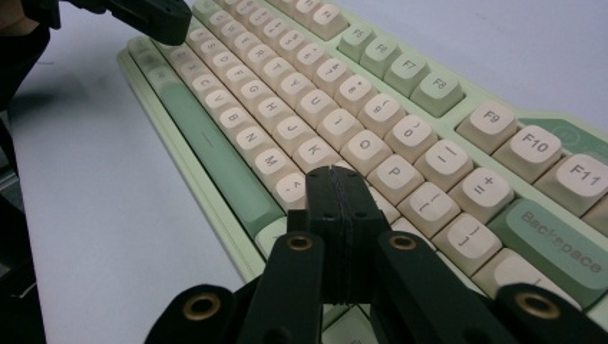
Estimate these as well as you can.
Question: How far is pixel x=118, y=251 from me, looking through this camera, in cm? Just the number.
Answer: 16.9

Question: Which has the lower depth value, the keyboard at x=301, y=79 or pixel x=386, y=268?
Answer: pixel x=386, y=268

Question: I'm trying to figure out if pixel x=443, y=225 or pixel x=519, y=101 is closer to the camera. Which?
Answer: pixel x=443, y=225

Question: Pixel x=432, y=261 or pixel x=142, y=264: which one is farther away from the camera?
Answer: pixel x=142, y=264

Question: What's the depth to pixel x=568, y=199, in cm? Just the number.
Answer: 11.4

